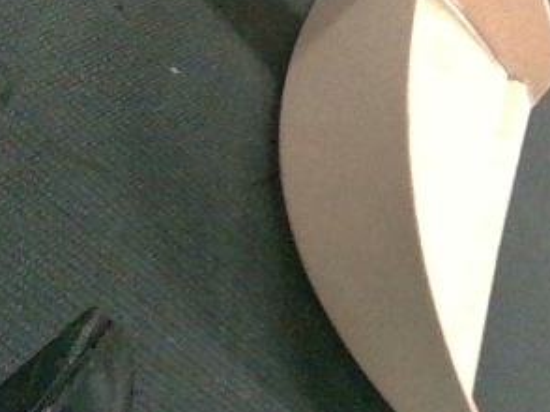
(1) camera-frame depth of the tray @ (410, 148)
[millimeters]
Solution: 189 mm.
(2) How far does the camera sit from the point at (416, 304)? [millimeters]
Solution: 197 mm.
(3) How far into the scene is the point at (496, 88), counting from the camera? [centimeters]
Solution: About 36.6 cm from the camera.
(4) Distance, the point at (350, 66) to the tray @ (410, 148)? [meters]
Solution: approx 0.037 m
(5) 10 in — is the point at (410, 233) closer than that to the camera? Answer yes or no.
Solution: Yes.
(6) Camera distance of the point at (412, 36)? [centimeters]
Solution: Approximately 19.7 cm.
